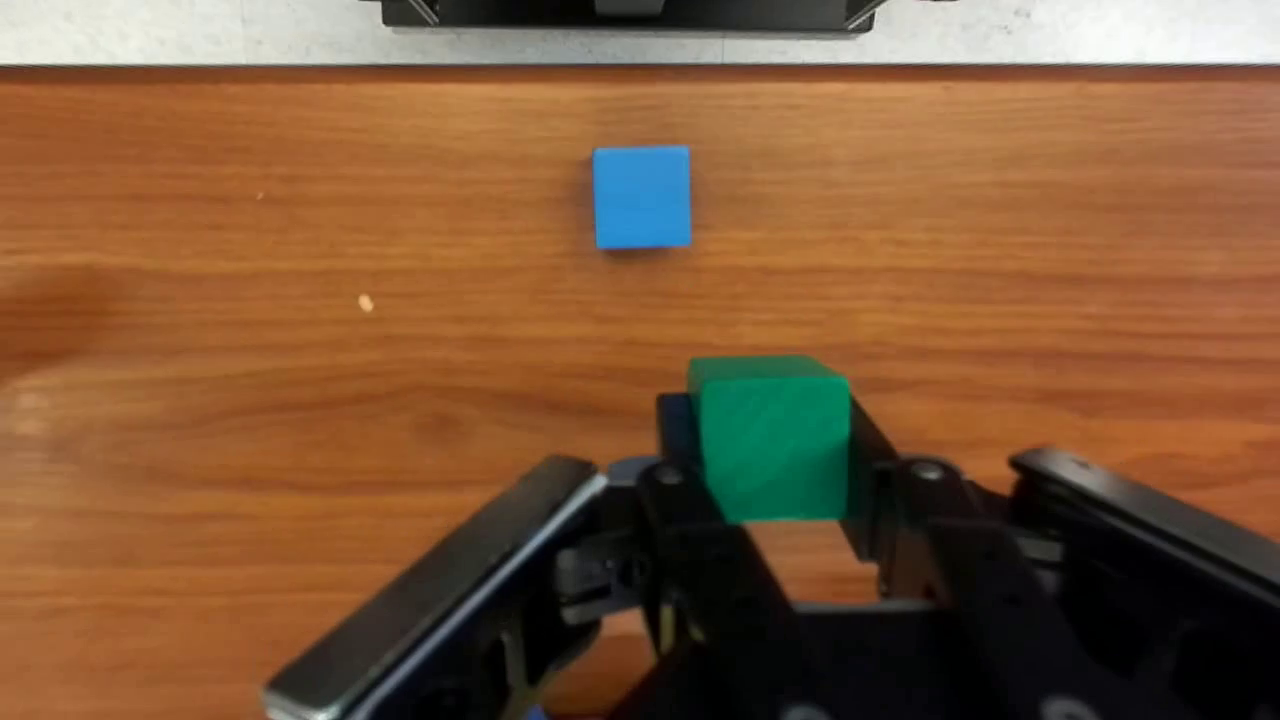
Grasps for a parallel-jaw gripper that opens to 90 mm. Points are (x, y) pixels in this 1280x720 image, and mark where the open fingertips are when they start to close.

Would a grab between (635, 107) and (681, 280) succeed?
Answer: Yes

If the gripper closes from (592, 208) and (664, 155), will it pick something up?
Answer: No

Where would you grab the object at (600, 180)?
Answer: [[564, 200], [715, 197]]

